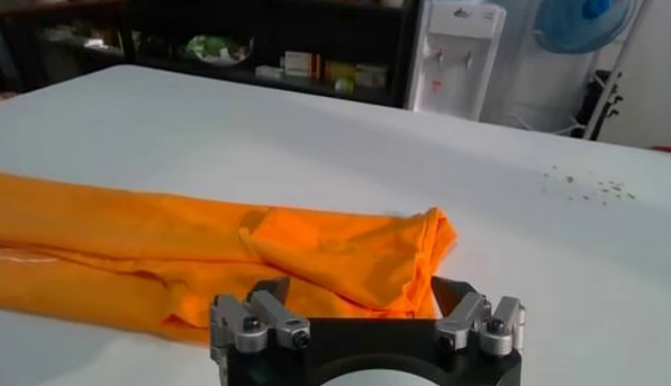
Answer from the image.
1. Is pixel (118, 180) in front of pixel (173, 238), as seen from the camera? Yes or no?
no
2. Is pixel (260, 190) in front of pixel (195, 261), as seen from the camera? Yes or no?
no
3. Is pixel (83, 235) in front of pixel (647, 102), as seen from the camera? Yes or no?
yes
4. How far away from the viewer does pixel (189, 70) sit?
about 1.852 metres
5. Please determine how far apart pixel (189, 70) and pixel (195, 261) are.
about 1.773 metres
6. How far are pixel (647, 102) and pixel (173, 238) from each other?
about 2.035 metres
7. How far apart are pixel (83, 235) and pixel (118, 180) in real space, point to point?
about 0.112 metres
